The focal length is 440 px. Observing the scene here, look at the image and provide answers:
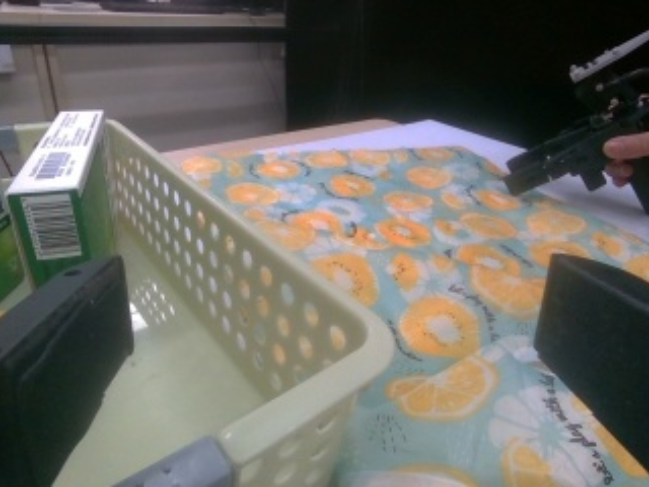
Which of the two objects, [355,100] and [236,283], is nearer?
[236,283]

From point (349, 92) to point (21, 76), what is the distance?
1032 mm

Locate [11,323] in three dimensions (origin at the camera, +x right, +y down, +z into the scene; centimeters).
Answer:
(-4.7, 1.2, 6.2)

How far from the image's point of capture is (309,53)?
4.914 ft

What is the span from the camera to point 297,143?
0.60 m

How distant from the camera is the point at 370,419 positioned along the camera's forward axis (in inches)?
8.38

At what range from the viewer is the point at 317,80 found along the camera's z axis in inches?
60.90

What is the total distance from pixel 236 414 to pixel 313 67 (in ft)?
4.88

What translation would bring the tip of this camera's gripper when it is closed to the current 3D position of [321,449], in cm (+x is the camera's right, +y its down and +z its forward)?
(-0.2, 6.5, 4.2)

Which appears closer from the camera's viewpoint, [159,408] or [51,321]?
[51,321]

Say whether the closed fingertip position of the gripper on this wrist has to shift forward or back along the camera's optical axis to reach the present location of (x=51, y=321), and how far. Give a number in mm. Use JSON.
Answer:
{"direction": "back", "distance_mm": 49}

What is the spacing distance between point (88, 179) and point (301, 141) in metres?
0.42

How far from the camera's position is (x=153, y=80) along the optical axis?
149.1 cm

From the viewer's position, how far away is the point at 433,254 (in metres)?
0.35

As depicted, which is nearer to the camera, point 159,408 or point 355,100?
point 159,408

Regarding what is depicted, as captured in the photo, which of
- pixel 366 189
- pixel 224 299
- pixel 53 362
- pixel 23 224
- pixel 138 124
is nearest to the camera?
pixel 53 362

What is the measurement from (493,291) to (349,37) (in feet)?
4.46

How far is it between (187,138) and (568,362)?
1759mm

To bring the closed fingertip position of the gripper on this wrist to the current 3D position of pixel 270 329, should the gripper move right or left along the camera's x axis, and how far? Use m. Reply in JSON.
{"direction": "left", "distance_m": 0.024}

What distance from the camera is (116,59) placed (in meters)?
1.38

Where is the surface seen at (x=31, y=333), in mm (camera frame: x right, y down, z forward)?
(-43, 13, 61)

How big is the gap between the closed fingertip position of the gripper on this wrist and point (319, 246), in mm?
229

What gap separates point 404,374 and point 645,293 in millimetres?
178

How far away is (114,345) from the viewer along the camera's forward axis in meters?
0.09

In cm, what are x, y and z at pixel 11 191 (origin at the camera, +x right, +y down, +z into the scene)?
(-13.1, -2.2, 17.4)

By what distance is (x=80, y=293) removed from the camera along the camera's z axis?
0.242ft

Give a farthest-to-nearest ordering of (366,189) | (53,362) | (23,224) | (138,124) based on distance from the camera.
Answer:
(138,124)
(366,189)
(23,224)
(53,362)
